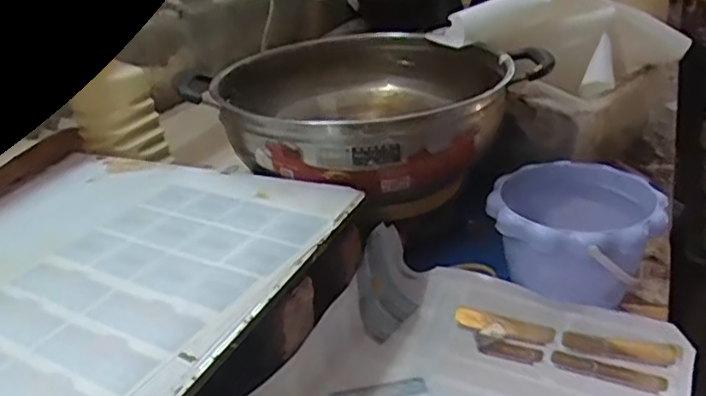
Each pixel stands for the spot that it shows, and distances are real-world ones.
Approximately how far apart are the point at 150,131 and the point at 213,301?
1.252 feet

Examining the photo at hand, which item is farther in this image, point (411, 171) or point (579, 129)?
point (579, 129)

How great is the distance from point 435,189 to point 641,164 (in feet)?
1.454

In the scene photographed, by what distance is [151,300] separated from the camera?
474 mm

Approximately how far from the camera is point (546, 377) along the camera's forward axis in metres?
0.552

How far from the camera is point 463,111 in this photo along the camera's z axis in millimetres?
616

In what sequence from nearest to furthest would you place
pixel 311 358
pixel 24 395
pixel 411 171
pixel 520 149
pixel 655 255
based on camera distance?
pixel 24 395
pixel 311 358
pixel 411 171
pixel 655 255
pixel 520 149

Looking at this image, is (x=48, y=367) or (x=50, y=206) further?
(x=50, y=206)

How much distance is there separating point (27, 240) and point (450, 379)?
0.401 metres

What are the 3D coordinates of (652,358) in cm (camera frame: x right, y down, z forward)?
(26.2, 14.1, 55.6)

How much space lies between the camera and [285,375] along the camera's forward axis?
51.0 centimetres

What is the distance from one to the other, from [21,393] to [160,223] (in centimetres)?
20.8

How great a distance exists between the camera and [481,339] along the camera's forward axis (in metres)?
0.604

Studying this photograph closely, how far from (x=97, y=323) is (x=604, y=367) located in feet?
1.379

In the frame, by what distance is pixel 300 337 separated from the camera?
1.661 feet

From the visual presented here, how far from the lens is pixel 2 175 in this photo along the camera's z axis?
0.710 meters

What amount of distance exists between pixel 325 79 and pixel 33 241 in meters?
0.484

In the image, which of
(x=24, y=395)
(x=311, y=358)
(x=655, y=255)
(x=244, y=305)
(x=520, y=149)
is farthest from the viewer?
(x=520, y=149)

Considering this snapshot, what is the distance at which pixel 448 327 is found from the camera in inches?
24.49

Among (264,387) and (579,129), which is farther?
(579,129)

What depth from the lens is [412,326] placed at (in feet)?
2.038

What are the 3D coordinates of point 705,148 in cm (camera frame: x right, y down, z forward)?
(85.1, -12.1, 153.3)

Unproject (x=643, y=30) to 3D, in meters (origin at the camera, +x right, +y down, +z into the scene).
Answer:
(0.367, -0.213, 0.804)
